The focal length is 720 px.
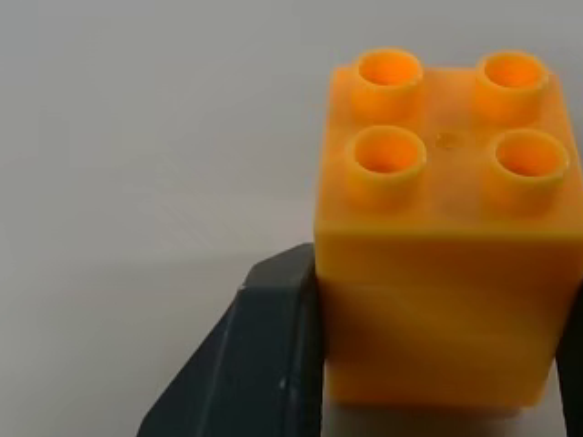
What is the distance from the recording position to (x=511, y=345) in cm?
9.1

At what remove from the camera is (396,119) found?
0.303ft

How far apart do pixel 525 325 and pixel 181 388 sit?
0.04 metres

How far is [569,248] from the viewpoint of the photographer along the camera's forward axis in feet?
0.25

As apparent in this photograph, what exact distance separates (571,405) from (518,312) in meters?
0.01

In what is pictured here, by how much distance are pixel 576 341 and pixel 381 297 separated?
25 millimetres

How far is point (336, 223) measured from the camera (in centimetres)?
8.1

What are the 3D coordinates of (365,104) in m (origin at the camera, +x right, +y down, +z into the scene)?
(0.010, -0.015, 0.092)

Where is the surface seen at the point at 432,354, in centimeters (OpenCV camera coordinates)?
(1.9, 1.8, 9.5)

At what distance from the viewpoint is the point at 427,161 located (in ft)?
0.28

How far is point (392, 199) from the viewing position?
8.1cm

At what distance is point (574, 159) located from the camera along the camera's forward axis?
8.3cm

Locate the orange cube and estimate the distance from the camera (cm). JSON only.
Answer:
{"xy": [454, 223], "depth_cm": 7.9}

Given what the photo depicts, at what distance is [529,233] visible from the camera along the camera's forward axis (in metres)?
0.08
